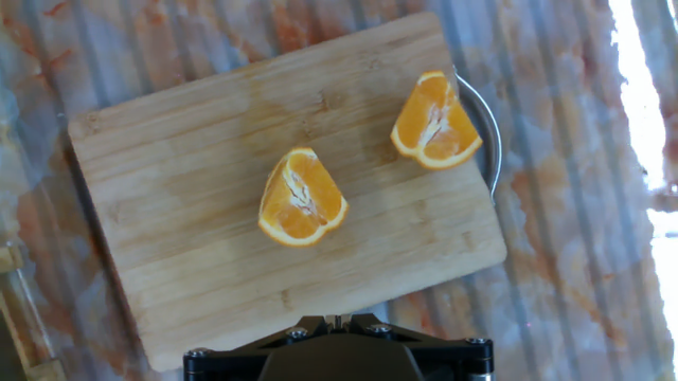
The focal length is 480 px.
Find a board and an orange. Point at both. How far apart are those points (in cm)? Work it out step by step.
Board: pixel (180, 149), depth: about 41.8 cm
Orange: pixel (434, 135), depth: about 39.6 cm
Offset in the image plane: about 21.8 cm
Depth offset = 41.8 - 39.6 = 2.2 cm
Straight-line distance = sqrt(offset in the image plane^2 + depth offset^2) = sqrt(21.8^2 + 2.2^2) = 21.9 cm
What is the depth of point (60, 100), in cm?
42.7
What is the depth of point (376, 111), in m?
0.425
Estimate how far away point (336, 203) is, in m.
0.391
